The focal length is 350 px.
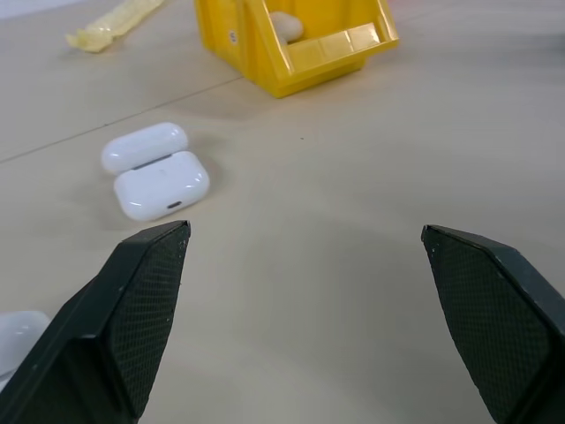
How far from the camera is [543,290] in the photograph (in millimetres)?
63

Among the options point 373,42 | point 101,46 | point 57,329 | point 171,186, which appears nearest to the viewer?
point 57,329

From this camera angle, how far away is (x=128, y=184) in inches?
7.80

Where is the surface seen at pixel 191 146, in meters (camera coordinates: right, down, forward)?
(-0.066, -0.051, 0.256)

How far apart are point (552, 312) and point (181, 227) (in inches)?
3.34

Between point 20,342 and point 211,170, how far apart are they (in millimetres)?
140

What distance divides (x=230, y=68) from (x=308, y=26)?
0.09 m

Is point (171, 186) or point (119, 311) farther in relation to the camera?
point (171, 186)

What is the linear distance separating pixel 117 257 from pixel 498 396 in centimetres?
8.0

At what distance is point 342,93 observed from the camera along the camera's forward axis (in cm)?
30.1

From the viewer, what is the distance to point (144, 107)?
298mm

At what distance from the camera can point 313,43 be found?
0.27m

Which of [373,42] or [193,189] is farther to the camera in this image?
[373,42]

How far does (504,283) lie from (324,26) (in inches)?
12.85

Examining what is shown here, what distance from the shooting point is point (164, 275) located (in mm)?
80

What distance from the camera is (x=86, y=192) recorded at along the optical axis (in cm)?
22.6

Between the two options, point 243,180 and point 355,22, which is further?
point 355,22

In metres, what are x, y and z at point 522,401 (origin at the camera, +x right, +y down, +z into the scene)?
(0.043, 0.034, 0.061)

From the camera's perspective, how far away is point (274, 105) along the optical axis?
28.8cm

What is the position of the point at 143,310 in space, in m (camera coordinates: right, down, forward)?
(-0.027, 0.019, 0.068)

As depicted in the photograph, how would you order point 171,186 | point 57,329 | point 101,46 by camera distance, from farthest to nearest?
point 101,46 > point 171,186 > point 57,329

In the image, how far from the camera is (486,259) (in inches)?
2.82

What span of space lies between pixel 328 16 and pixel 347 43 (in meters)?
0.07
